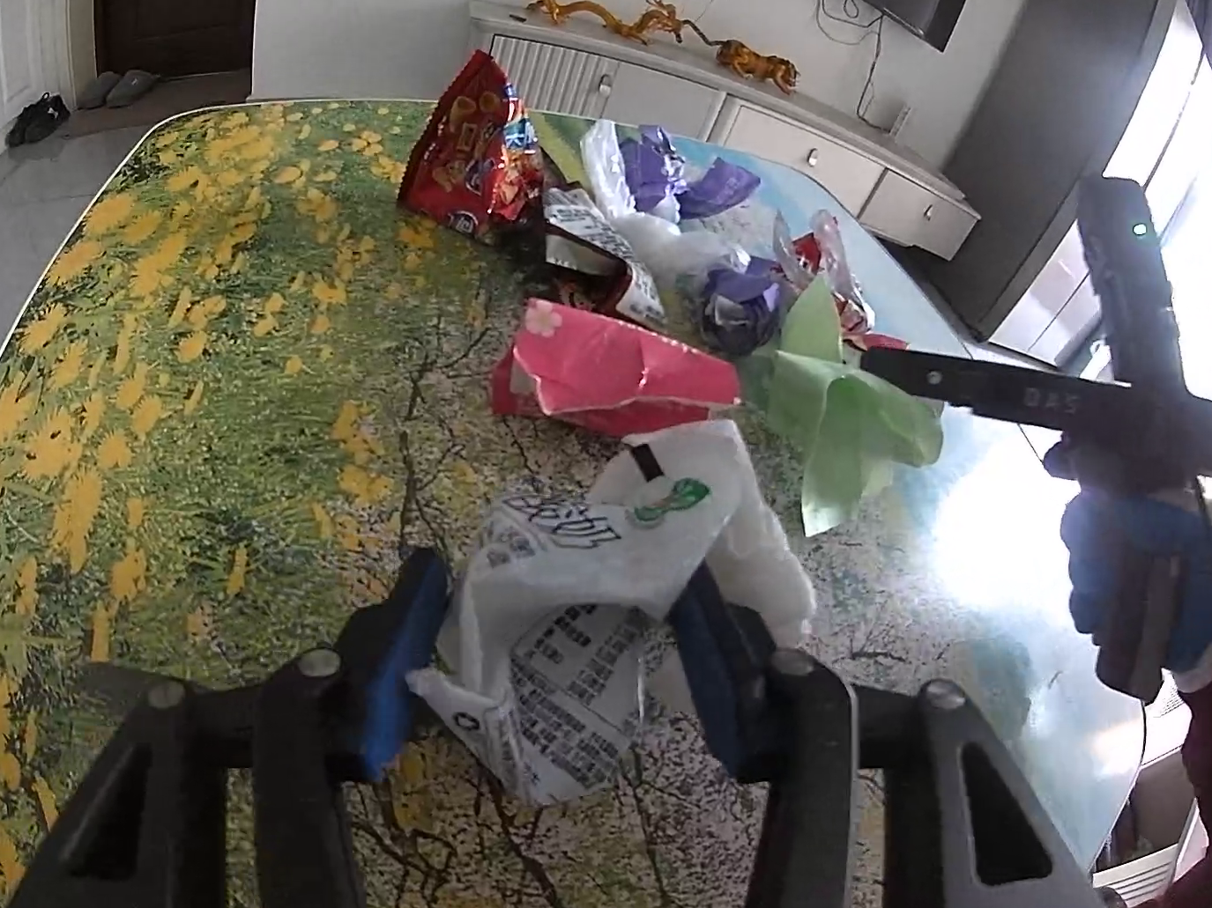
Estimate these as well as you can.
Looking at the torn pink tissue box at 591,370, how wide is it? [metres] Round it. The torn pink tissue box at 591,370: about 0.04 m.
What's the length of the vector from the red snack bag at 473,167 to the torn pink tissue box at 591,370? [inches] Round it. Around 5 in, point to point.
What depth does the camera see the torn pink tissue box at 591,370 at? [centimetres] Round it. Roughly 16 cm.
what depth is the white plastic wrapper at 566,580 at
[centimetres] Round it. Somewhere near 10 cm.
